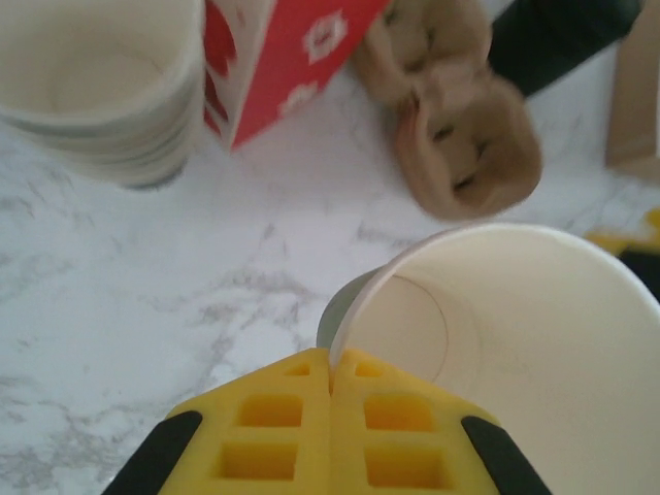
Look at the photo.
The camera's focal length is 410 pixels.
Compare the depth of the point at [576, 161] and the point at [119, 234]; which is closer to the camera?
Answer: point at [119, 234]
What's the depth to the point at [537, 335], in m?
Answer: 0.128
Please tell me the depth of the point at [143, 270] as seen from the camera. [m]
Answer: 0.318
